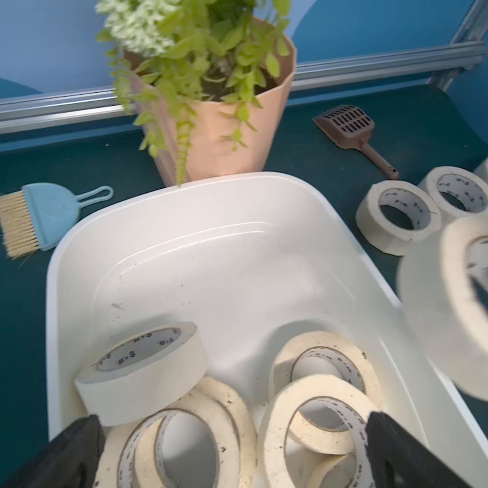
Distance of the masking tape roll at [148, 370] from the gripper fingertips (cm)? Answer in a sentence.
The Euclidean distance from the gripper fingertips to the masking tape roll at [148, 370] is 14.2 centimetres.
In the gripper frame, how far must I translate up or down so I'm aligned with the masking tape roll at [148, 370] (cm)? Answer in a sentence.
The TCP, moving up or down in the end effector's frame to center on the masking tape roll at [148, 370], needs to go 8.5 centimetres down.
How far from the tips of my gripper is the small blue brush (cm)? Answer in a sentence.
The small blue brush is located 41.8 centimetres from the end effector's fingertips.
